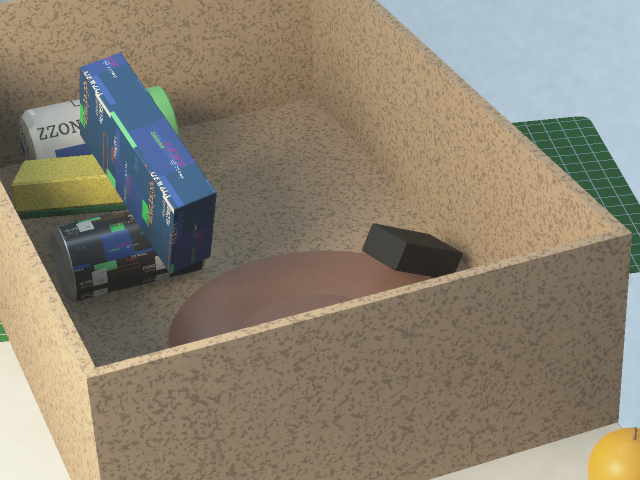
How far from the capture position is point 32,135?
60.94 inches

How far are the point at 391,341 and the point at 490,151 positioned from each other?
10.58 inches

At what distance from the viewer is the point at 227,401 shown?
3.722 ft

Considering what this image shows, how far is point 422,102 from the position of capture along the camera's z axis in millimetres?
1485

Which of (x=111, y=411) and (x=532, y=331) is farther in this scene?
(x=532, y=331)

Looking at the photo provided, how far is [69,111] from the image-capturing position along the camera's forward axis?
5.132 feet

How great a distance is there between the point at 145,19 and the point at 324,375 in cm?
59.4

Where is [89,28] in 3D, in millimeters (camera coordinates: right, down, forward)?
(-220, -202, 1619)

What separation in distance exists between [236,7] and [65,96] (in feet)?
0.620

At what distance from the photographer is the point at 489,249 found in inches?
56.05

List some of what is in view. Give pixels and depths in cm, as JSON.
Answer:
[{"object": "sponge", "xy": [63, 188], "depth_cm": 146.2}]

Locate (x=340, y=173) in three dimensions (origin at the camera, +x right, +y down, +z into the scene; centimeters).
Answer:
(2.0, -6.4, 162.1)

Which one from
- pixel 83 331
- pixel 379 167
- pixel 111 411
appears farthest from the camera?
pixel 379 167

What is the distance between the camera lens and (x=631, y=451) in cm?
117.6

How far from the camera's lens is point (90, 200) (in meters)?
1.466

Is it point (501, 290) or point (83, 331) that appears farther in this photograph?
point (83, 331)

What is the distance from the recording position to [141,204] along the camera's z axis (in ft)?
4.589

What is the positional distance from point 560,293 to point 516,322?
1.48 inches
